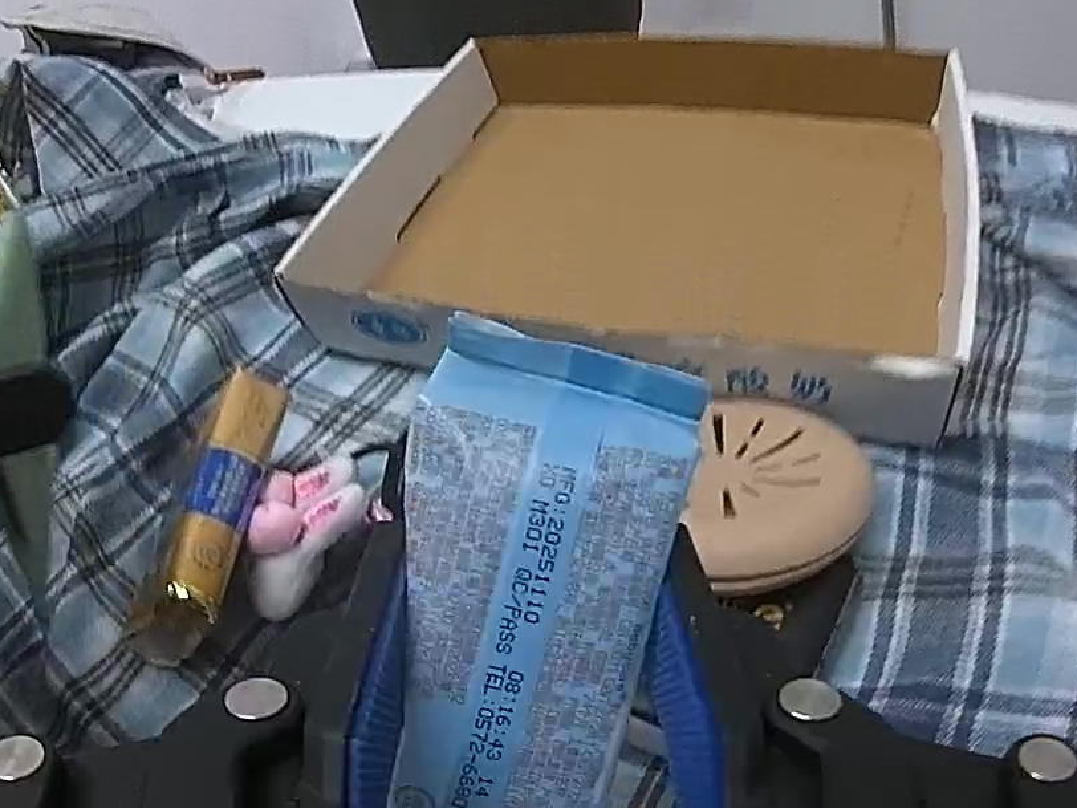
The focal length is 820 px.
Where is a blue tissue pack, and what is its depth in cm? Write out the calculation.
Location: (537, 579)
Edges: (407, 586), (646, 647)
Apparent size = √((646 − 407)² + (647 − 586)²) = 247 px
True size ≈ 3.2 cm
Distance = focal length × true size / apparent size = 820 × 3.2 / 247 = 10.6 cm
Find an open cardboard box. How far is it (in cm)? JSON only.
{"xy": [955, 300], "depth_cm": 22.9}
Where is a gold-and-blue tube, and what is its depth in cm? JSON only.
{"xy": [219, 499], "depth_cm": 21.8}
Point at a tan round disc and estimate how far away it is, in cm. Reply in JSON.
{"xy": [776, 499], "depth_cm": 19.0}
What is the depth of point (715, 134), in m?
0.363
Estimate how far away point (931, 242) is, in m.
0.284
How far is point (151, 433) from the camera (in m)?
0.296
